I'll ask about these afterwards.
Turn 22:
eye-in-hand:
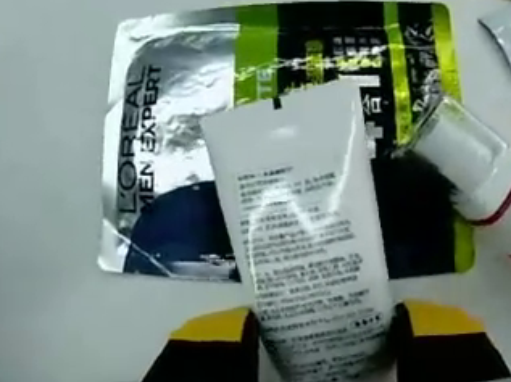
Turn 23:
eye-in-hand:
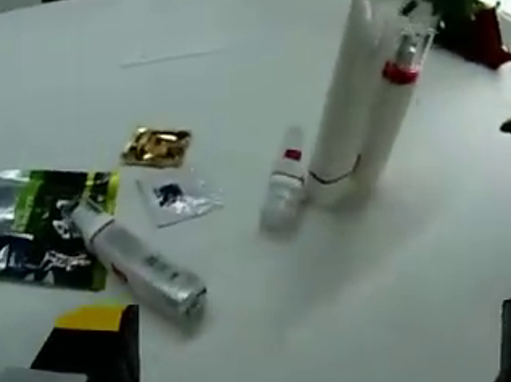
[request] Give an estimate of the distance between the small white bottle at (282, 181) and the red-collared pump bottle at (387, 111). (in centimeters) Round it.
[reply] 10
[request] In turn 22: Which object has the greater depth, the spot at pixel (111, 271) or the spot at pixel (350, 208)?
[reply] spot at pixel (111, 271)
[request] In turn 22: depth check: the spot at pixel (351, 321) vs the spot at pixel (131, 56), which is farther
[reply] spot at pixel (131, 56)
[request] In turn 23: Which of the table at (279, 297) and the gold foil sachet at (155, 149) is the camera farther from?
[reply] gold foil sachet
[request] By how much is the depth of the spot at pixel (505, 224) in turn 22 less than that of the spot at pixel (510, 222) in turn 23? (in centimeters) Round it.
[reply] 21
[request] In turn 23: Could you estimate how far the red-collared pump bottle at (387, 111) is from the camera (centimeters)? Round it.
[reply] 26
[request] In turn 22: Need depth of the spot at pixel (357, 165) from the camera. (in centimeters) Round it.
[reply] 10
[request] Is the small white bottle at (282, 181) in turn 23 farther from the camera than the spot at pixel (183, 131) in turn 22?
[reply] yes
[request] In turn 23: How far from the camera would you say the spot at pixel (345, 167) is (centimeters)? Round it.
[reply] 28
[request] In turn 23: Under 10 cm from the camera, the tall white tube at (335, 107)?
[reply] no
